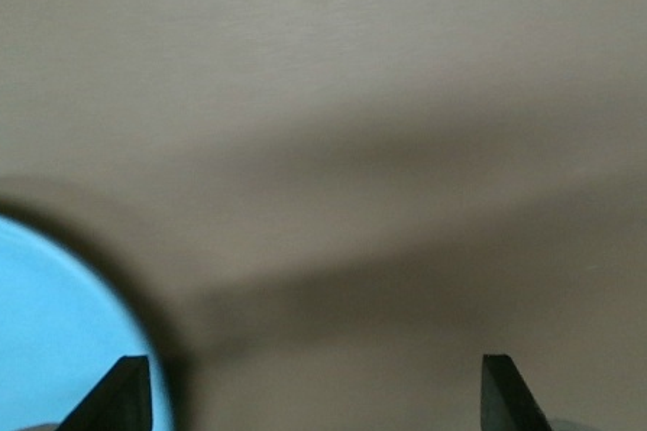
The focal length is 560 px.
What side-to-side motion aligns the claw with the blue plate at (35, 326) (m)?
The horizontal offset in the image from the tool tip to the blue plate at (35, 326) is 0.13 meters left.

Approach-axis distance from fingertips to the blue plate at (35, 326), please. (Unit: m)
Along where the gripper points, the separation between its tips and the blue plate at (35, 326) is 0.08 meters.

